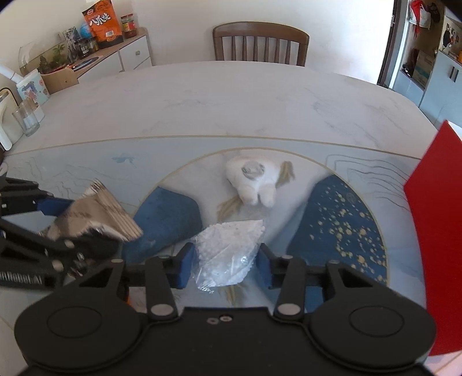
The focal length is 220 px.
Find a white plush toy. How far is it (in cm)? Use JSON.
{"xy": [254, 176], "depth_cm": 17.9}
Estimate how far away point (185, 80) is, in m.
0.349
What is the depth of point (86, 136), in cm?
27.2
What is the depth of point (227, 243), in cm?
12.4
